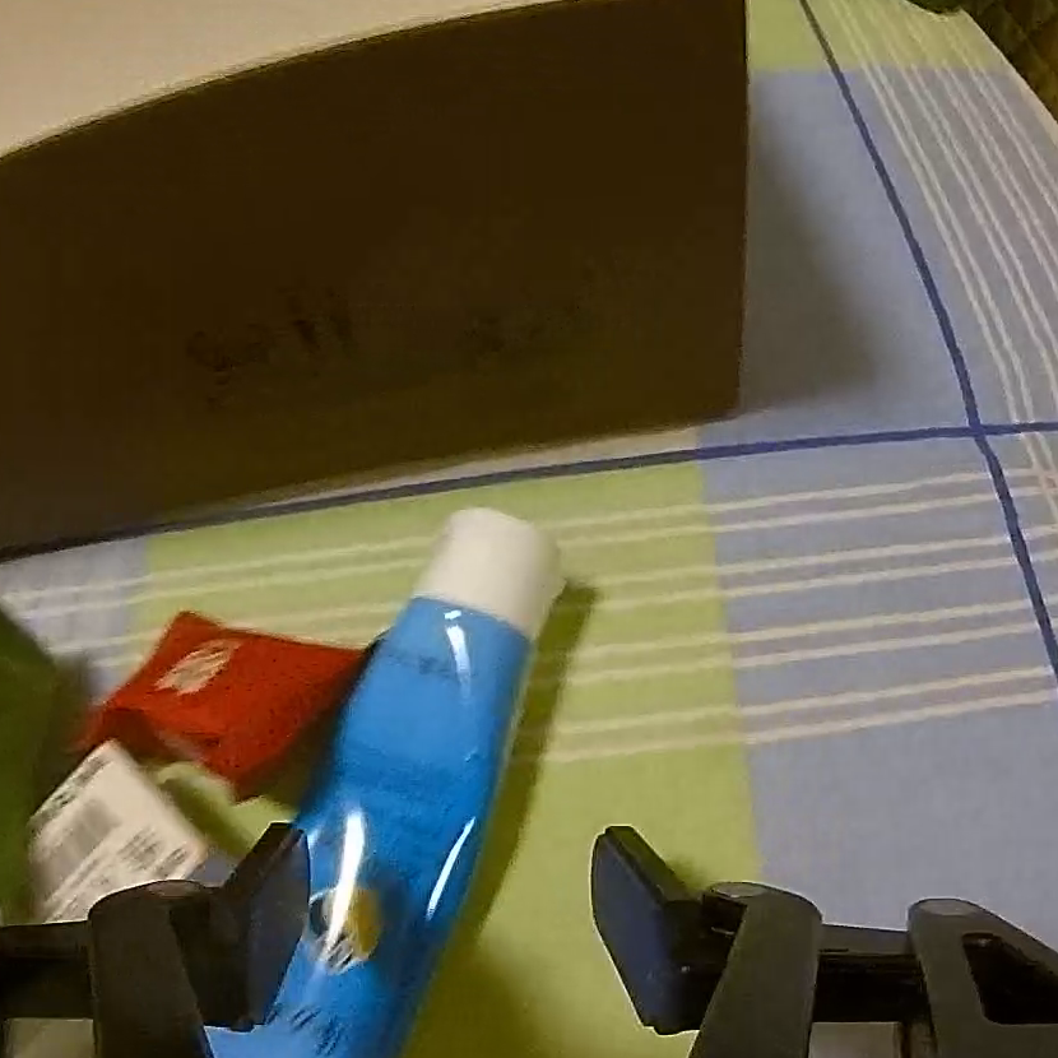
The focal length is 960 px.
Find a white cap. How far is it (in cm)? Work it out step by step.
Pixel: (488, 562)
Endpoints: (436, 546), (559, 591)
Apparent size = sqrt((559 - 436)^2 + (591 - 546)^2) = 131 px
True size ≈ 2.7 cm
Distance from the camera = focal length * true size / apparent size = 960 * 2.7 / 131 = 19.8 cm
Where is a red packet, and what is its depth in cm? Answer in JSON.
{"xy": [219, 695], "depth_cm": 19.4}
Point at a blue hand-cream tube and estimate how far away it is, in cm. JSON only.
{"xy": [397, 804], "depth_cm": 18.5}
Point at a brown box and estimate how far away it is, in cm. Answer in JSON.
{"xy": [333, 137], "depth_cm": 15.1}
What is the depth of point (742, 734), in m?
0.193
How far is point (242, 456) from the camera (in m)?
0.232
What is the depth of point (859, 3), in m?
0.311
